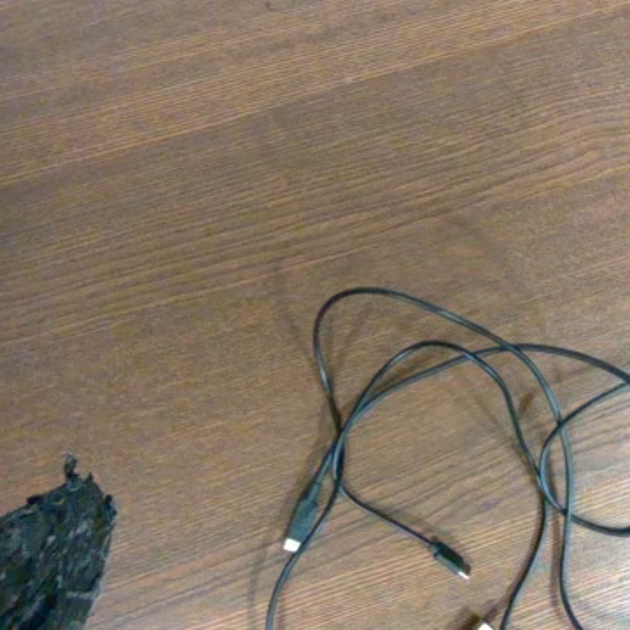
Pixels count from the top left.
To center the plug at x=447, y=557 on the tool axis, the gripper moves 3.2 centimetres right and 19.1 centimetres down.
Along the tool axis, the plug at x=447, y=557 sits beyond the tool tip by 15.6 centimetres.
